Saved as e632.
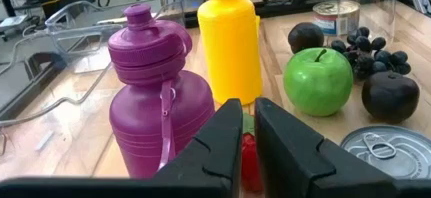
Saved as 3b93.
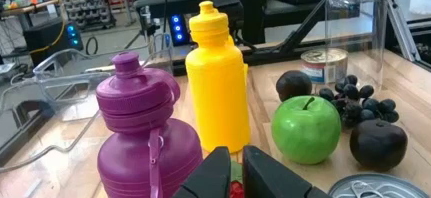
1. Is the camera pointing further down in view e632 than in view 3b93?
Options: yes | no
yes
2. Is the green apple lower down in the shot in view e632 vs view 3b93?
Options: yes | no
no
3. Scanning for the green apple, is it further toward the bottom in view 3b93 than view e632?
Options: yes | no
yes
